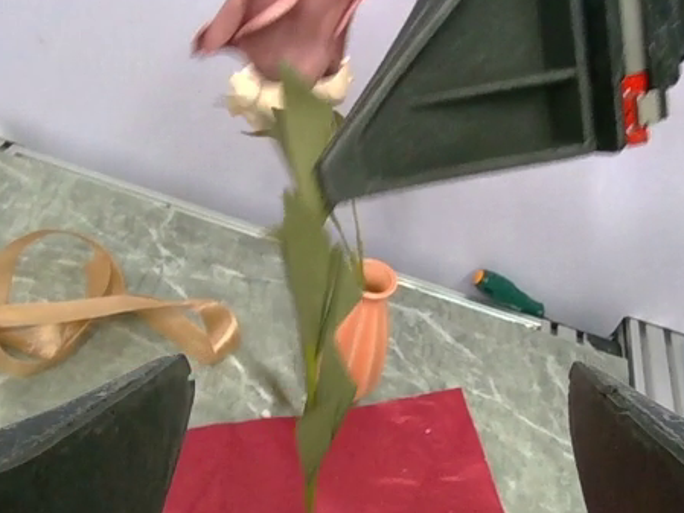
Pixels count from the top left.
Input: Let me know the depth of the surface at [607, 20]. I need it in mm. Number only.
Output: 177
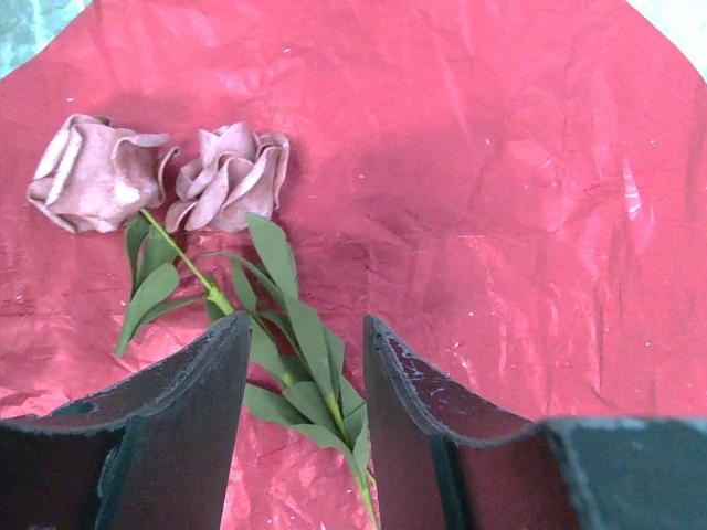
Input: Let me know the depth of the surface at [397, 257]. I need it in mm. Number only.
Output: 212
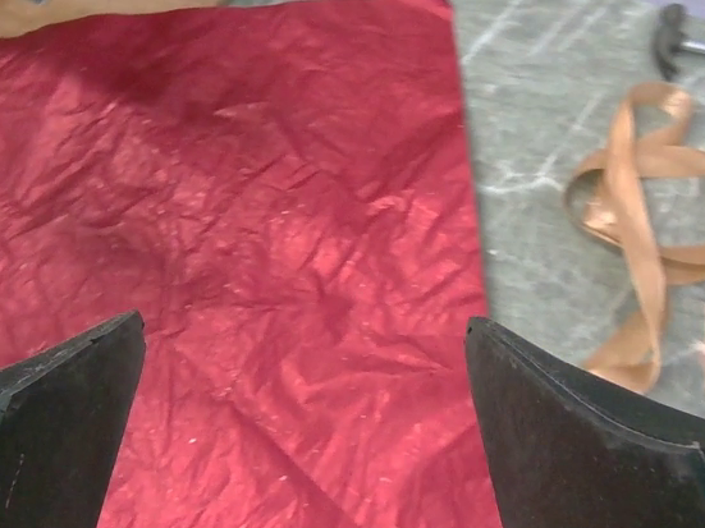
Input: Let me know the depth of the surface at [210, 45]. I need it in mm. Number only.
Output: 518
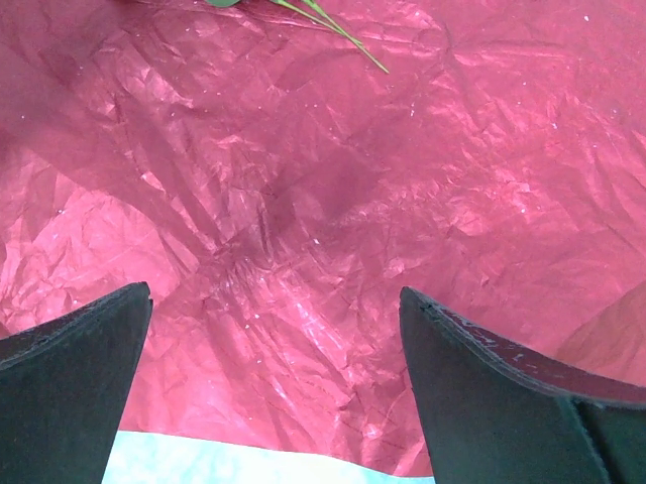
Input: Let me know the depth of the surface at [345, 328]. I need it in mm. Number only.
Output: 285
